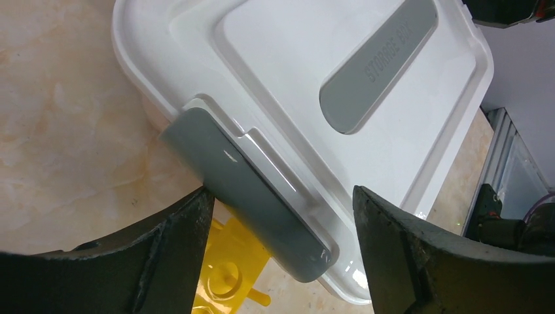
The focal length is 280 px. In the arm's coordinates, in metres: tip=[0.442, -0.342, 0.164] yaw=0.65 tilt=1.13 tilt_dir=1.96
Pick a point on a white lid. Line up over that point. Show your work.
White lid: pixel (245, 55)
Where the gripper would land: (282, 193)
Error right in the image: about -0.029 m
Error up in the image: about 0.063 m
Image right, in the arm's axes = (cos(yaw), sin(yaw)) = (cos(0.65), sin(0.65)) = (0.796, 0.605)
Image up, in the arm's axes = (-sin(yaw), cos(yaw)) = (-0.605, 0.796)
Move = error right * image right + error up * image up = -0.029 * (0.796, 0.605) + 0.063 * (-0.605, 0.796) = (-0.061, 0.033) m
New position = tip + move = (0.442, -0.342) + (-0.061, 0.033) = (0.381, -0.309) m
Length of the move = sqrt((-0.061)^2 + 0.033^2) = 0.069 m
Lined up before moving (within 0.02 m)? 0.069 >= 0.02, so no
